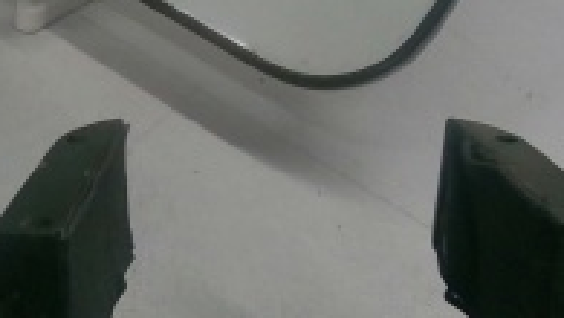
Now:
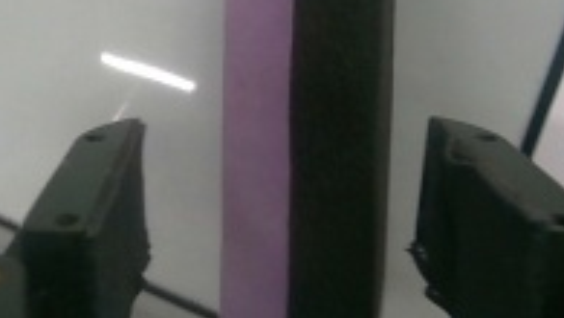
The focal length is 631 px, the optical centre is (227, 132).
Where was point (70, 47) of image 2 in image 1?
out of view
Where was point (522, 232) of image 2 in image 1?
on the gripper
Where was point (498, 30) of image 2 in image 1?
out of view
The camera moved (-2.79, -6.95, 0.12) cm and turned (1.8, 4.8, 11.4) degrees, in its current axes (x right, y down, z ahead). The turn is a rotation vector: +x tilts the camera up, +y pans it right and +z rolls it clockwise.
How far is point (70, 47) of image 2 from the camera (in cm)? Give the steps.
In image 1: out of view, so can't triangulate
Depth ≈ 17.5 cm
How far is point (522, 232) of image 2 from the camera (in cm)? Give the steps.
In image 1: it moves with the camera, so can't triangulate
Depth ≈ 7.5 cm
